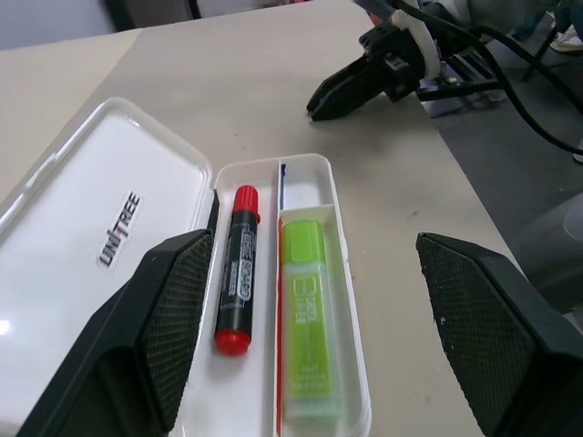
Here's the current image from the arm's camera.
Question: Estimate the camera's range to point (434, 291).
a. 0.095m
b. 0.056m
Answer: a

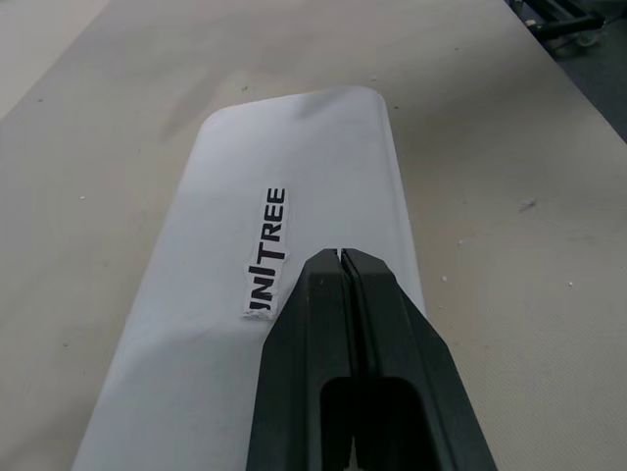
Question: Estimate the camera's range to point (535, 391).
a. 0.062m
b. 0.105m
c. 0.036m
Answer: b

